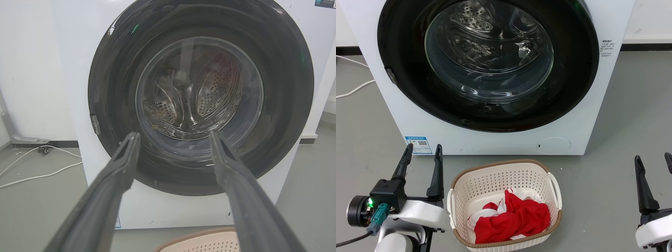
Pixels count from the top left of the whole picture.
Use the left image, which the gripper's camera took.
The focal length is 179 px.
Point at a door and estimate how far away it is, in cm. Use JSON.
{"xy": [110, 91], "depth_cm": 38.8}
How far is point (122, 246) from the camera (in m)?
0.588
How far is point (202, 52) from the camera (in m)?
0.406
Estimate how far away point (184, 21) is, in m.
0.336
